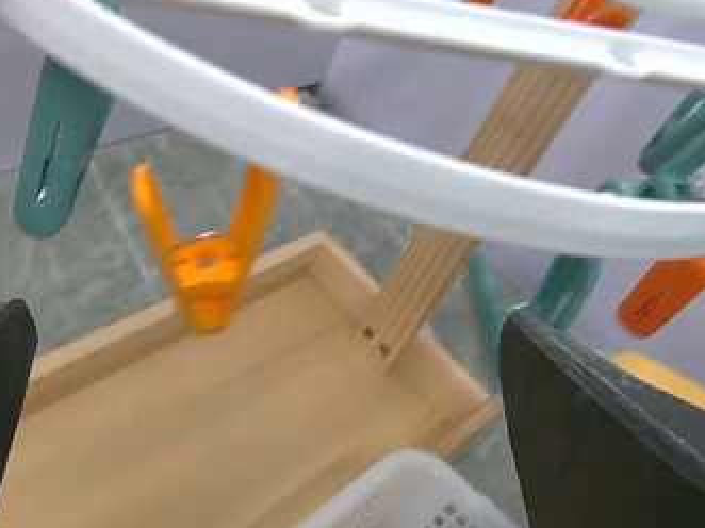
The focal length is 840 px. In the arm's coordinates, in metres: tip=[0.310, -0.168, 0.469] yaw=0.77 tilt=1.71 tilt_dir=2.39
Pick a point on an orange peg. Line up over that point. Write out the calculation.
Orange peg: at (674, 282)
Going straight down, the gripper lands: below the image
Gap right in the image ≈ 0.138 m
Gap up in the image ≈ 0.083 m
Image right, in the arm's axes = (cos(yaw), sin(yaw)) = (cos(0.77), sin(0.77)) = (0.718, 0.696)
Image up, in the arm's axes = (-sin(yaw), cos(yaw)) = (-0.696, 0.718)
Move = gap right × image right + gap up × image up = 0.138 × (0.718, 0.696) + 0.083 × (-0.696, 0.718) = (0.041, 0.156) m
Goal = tip + move = (0.310, -0.168) + (0.041, 0.156) = (0.351, -0.012) m
Length of the move = √(0.041² + 0.156²) = 0.161 m
Lined up already (within 0.02 m)? 0.161 ≥ 0.02, so no
